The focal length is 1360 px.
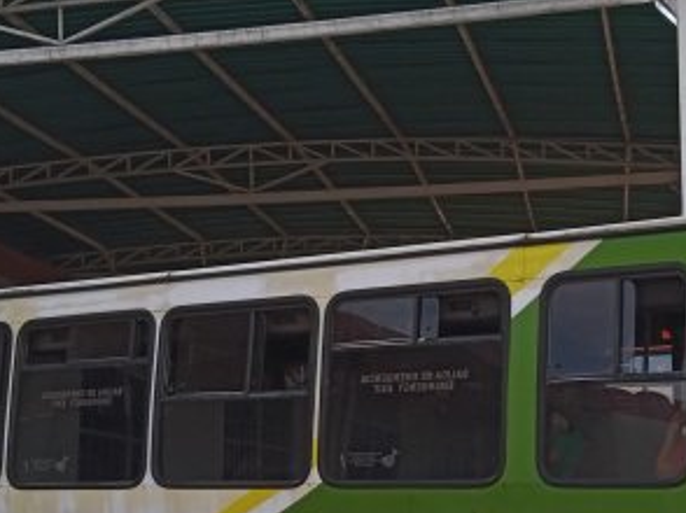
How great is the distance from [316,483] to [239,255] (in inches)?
690

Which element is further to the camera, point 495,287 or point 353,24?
point 353,24

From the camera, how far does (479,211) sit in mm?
21304

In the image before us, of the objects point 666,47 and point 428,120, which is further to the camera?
point 428,120

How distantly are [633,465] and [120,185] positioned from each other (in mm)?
14784

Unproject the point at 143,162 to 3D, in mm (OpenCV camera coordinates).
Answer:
(-2775, -1305, 19256)

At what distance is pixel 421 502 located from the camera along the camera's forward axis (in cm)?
688

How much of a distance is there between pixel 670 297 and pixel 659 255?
21cm

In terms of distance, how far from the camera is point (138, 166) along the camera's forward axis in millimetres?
19270

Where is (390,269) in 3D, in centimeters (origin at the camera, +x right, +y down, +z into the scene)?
(26, 7, 728)

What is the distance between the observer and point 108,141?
18313 millimetres

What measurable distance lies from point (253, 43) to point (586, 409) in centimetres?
785

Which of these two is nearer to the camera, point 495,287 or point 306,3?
point 495,287

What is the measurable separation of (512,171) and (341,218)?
367 cm

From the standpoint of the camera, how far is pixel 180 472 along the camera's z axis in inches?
307

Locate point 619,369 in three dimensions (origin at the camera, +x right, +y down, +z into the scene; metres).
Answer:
(1.32, 0.54, 6.44)

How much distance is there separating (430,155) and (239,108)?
2.87 m

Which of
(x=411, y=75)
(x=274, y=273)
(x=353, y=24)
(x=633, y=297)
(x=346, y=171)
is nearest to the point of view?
(x=633, y=297)

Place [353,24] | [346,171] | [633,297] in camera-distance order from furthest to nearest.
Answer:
1. [346,171]
2. [353,24]
3. [633,297]

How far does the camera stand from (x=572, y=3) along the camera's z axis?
1272 centimetres

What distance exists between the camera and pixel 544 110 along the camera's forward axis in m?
16.7

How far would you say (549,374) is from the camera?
6.63 m

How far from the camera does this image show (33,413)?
853 centimetres
